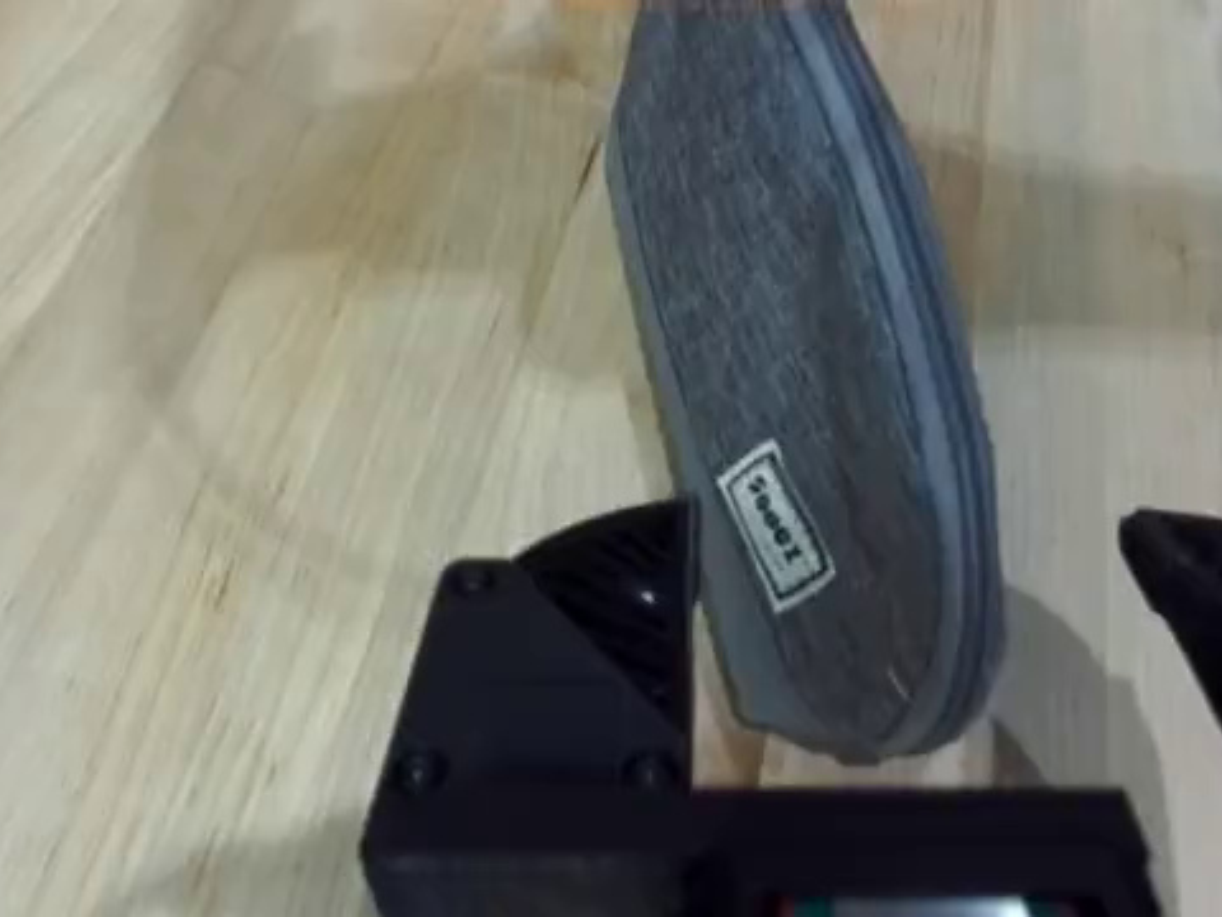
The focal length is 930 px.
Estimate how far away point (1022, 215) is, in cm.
33.3
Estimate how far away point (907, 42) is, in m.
0.36
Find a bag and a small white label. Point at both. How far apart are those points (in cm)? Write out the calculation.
Bag: pixel (790, 284), depth ≈ 21.7 cm
Small white label: pixel (759, 495), depth ≈ 22.4 cm
Offset in the image plane ≈ 5.0 cm
Depth offset = 22.4 − 21.7 = 0.7 cm
Distance = √(offset in the image plane² + depth offset²) = √(5.0² + 0.7²) = 5.0 cm
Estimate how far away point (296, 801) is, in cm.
22.5
